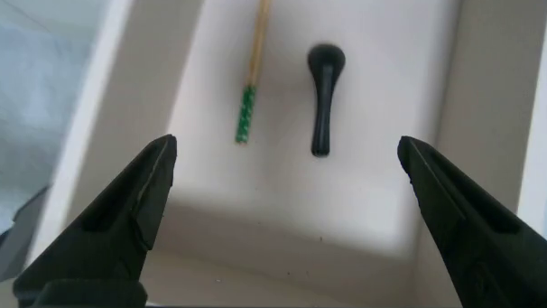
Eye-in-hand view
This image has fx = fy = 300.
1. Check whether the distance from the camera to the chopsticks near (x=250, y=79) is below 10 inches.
Nope.
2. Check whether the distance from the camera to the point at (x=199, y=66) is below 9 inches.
Nope.
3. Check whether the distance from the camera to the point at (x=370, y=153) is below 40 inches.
Yep.
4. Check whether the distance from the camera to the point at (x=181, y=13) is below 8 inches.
Nope.
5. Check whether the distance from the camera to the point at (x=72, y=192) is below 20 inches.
Yep.
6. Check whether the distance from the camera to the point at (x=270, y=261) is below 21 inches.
Yep.
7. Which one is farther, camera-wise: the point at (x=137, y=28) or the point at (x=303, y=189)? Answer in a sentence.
Of the pair the point at (x=137, y=28) and the point at (x=303, y=189), the one farther out is the point at (x=303, y=189).
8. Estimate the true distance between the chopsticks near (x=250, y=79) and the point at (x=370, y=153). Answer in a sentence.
The Euclidean distance from the chopsticks near (x=250, y=79) to the point at (x=370, y=153) measures 6.9 inches.
